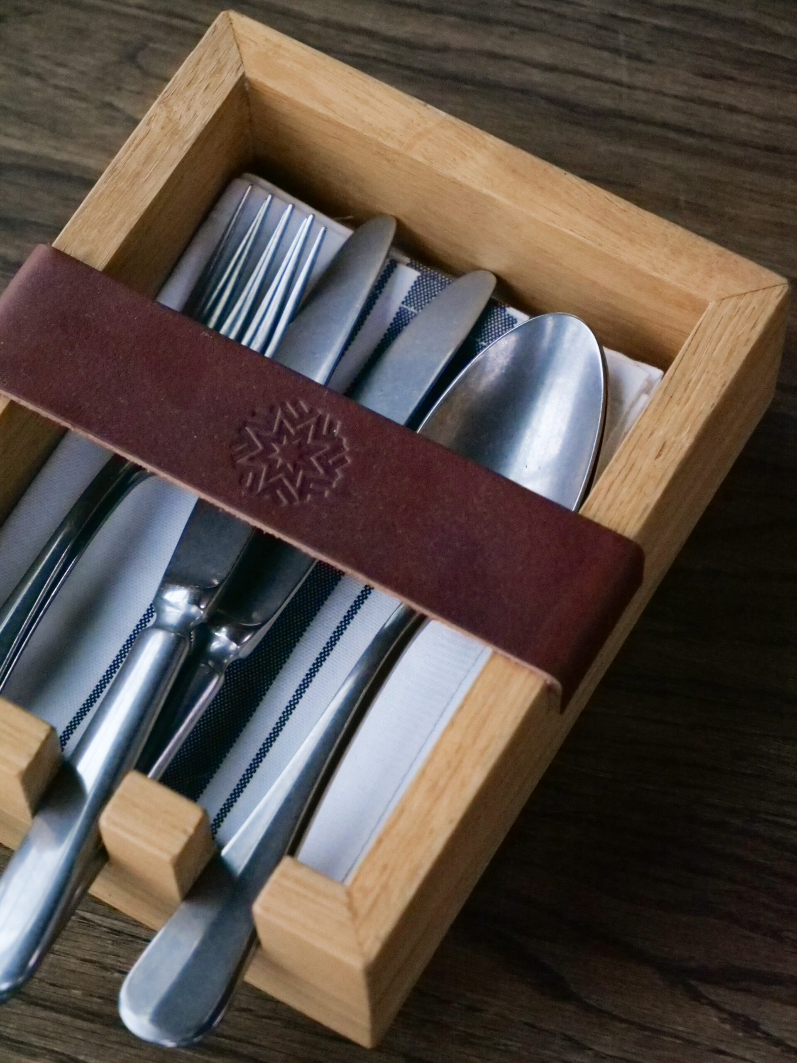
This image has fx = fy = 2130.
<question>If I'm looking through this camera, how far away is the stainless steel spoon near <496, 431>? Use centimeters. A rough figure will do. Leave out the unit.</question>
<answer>53</answer>
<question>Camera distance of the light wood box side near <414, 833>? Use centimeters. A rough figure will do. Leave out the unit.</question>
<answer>46</answer>
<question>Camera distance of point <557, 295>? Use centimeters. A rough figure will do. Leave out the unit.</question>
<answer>55</answer>
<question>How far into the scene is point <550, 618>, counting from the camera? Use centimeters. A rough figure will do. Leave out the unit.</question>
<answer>47</answer>
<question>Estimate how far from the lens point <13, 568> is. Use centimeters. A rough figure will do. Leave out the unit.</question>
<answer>52</answer>
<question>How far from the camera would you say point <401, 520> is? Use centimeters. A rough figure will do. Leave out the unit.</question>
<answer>48</answer>
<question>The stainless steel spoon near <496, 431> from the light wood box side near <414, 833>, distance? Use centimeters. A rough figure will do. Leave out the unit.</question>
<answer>12</answer>
